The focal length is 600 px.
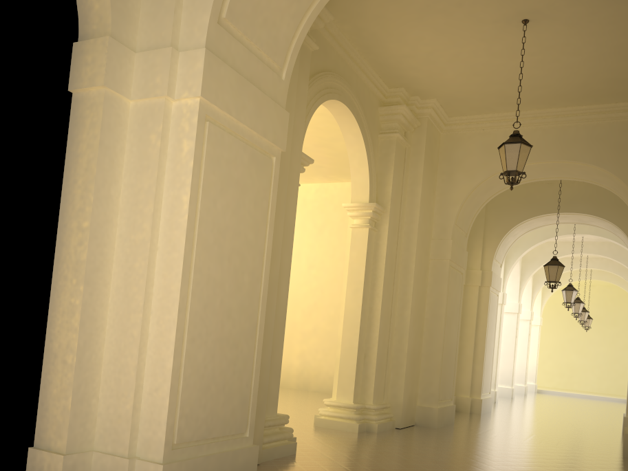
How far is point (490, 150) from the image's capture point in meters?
12.9

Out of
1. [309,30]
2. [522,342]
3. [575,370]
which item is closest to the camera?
[309,30]

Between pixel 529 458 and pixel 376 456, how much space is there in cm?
286

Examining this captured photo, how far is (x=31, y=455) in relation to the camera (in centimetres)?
498

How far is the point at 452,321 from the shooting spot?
13.2 metres

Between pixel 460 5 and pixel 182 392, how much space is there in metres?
6.99

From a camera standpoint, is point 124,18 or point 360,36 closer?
point 124,18

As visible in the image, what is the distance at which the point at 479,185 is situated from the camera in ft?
42.9

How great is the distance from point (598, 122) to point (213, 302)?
957 cm

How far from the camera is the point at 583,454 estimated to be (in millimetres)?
10379

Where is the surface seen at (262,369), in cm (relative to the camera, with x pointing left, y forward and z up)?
(63, 718, -162)

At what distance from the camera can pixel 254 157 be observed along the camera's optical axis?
620 cm

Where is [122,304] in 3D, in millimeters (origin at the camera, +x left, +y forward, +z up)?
(1681, 5284, -604)

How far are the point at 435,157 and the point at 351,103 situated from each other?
10.2 ft

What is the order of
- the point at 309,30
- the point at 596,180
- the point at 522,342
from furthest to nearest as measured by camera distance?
the point at 522,342 > the point at 596,180 > the point at 309,30

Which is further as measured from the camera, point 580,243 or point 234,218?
point 580,243

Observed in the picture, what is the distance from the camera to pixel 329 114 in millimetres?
14078

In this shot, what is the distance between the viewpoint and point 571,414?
18.7 m

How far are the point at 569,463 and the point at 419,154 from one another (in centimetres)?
653

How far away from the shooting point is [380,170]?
12014 mm

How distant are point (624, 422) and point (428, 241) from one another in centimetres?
712

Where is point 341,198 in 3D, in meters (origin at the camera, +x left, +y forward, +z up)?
(-0.88, 19.45, 1.15)

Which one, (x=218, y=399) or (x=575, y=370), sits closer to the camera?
(x=218, y=399)
